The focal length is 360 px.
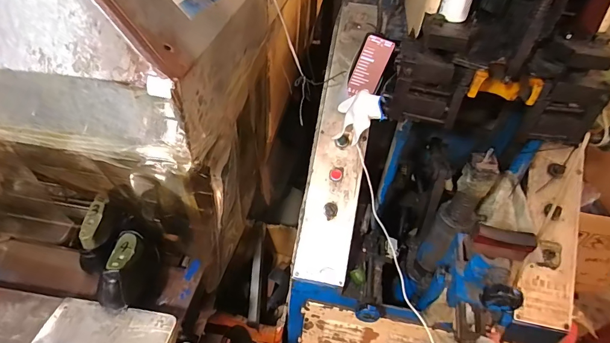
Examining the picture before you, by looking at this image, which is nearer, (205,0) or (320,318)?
(205,0)

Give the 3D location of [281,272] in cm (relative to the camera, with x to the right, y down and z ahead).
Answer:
(-8.1, 34.5, 123.7)

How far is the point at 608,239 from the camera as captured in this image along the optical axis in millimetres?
1031

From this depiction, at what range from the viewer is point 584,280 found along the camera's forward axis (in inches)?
47.32

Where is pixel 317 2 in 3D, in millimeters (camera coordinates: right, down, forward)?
(72, -945, 2014)

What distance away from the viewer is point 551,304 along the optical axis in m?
0.837

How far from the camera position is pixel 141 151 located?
56.9cm

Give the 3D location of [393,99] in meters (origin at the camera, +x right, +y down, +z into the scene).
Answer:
(0.172, -0.140, 0.702)

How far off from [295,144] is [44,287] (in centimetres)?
103.9

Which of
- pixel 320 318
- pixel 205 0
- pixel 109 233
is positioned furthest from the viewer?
pixel 320 318

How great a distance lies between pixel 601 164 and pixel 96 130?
1566 mm

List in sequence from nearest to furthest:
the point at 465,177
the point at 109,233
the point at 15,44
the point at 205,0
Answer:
the point at 15,44 < the point at 205,0 < the point at 465,177 < the point at 109,233

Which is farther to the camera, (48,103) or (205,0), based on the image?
(205,0)

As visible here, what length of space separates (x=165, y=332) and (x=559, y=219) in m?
0.901

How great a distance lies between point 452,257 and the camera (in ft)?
2.257

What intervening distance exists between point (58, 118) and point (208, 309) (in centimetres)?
60.0

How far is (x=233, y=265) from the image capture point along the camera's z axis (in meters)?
1.339

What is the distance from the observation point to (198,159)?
1.899ft

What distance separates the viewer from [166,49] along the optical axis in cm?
48.4

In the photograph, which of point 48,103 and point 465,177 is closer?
point 48,103

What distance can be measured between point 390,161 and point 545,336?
1.813ft

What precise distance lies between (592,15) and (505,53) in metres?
0.174

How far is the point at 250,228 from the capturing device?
129.4cm
